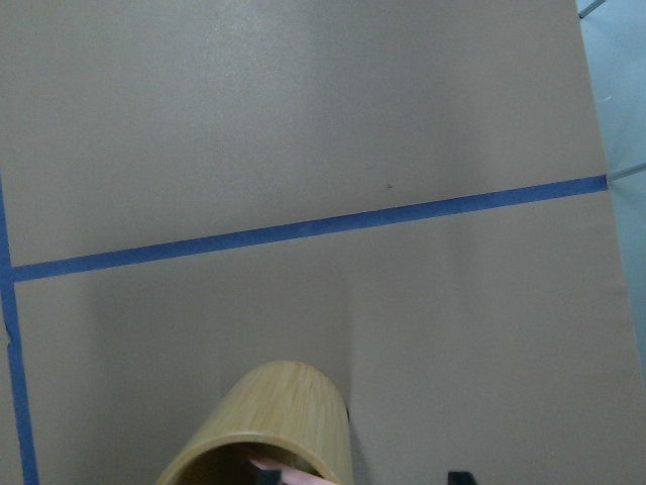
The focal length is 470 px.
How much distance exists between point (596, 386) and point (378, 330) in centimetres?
14.4

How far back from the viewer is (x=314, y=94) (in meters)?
0.31

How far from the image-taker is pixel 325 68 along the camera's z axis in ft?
1.01

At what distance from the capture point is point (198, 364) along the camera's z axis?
305 millimetres

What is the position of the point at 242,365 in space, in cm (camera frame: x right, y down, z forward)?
(-5.3, 8.1, 30.4)

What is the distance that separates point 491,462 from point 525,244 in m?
0.14

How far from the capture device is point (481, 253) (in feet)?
0.99

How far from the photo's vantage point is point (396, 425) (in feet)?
0.99

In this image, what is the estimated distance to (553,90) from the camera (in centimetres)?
30.4

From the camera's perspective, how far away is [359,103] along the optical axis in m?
0.31

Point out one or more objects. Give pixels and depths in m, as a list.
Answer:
- bamboo holder (267,425): 0.184 m

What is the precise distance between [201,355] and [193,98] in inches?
6.65

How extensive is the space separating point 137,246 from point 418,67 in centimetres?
21.9

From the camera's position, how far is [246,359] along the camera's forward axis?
30.4cm

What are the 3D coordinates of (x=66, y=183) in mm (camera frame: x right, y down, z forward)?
(-171, -38, 309)
